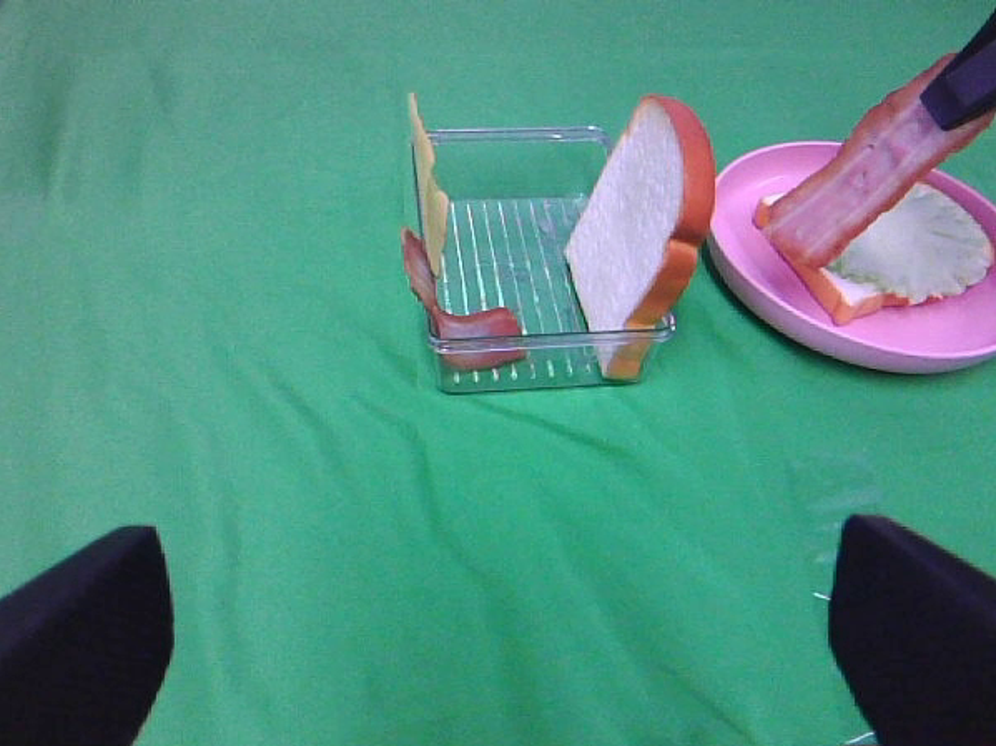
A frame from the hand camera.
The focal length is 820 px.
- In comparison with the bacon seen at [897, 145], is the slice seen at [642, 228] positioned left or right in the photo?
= left
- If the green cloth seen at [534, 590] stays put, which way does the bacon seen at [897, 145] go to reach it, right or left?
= left
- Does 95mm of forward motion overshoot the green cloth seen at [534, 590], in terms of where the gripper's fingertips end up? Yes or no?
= no
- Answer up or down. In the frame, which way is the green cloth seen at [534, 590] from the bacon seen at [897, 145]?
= down
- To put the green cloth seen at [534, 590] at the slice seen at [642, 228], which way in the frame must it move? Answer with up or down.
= up
